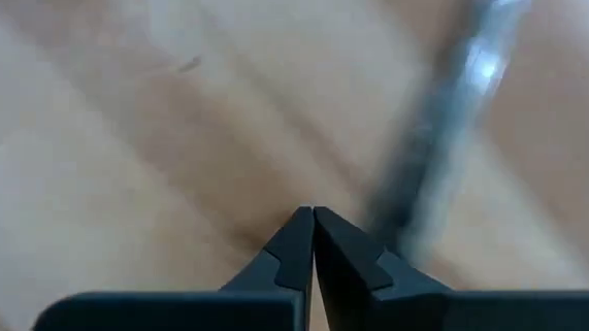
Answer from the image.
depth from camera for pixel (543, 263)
The camera is 12.7 centimetres from pixel (543, 263).

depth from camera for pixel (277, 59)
The camera is 10.8 centimetres from pixel (277, 59).

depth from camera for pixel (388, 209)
The camera is 12.0 centimetres from pixel (388, 209).

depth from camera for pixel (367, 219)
The camera is 12.0 centimetres from pixel (367, 219).

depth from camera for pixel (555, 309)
The camera is 3.5 centimetres from pixel (555, 309).

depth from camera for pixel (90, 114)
The camera is 10.9 centimetres from pixel (90, 114).

